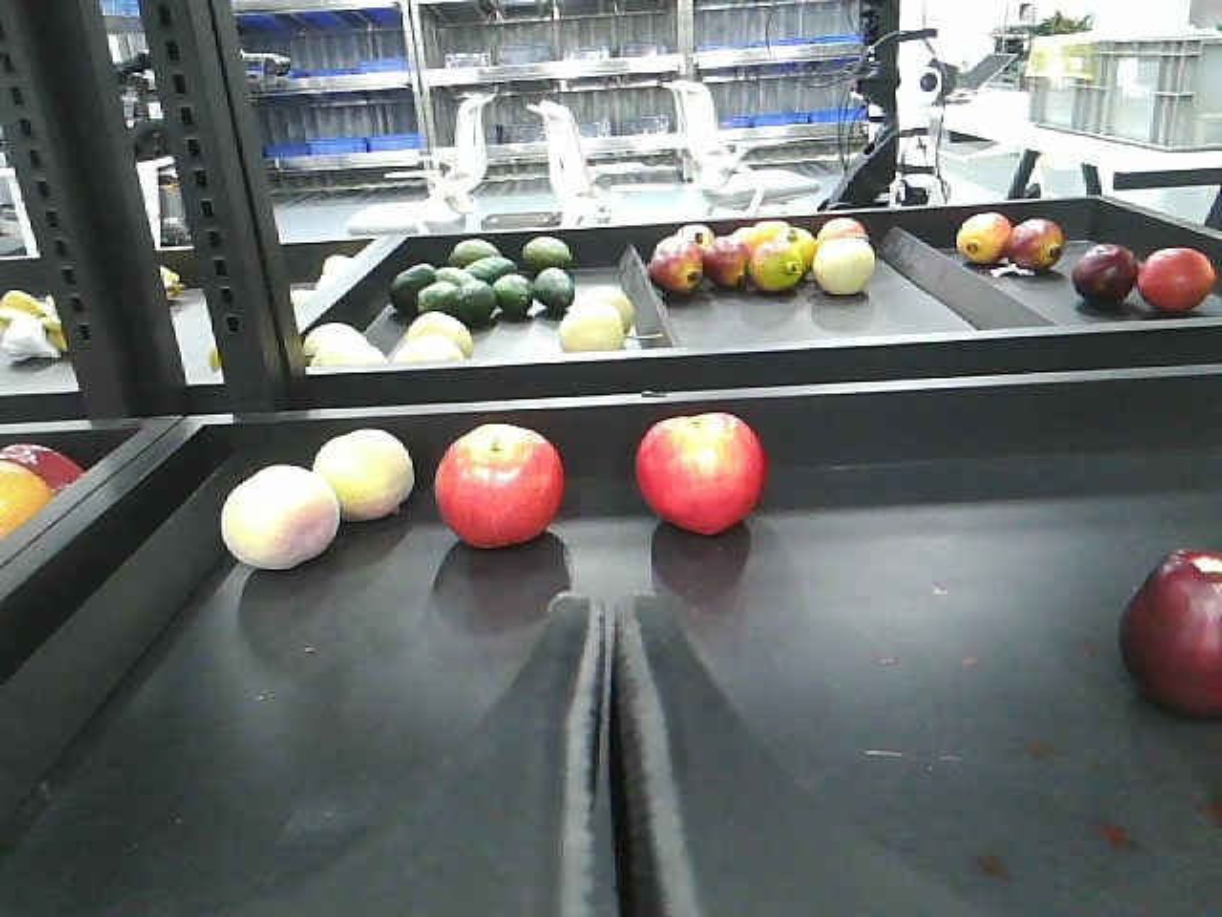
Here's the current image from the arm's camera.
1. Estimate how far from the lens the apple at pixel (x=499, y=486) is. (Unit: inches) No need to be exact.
27 inches
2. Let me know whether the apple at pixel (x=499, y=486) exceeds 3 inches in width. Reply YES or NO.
YES
